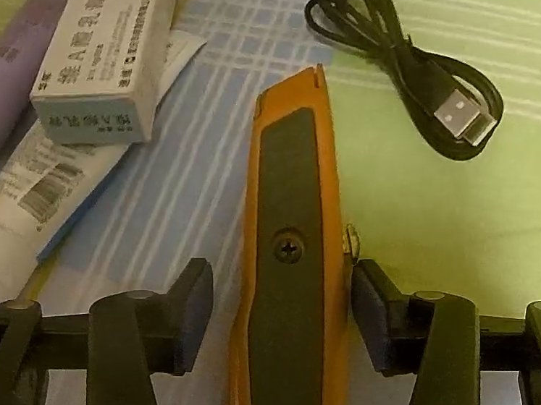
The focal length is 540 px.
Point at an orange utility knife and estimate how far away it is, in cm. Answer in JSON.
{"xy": [289, 335], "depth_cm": 12.4}
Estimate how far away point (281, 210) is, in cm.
14.7
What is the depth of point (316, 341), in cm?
12.3
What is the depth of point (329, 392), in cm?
11.7
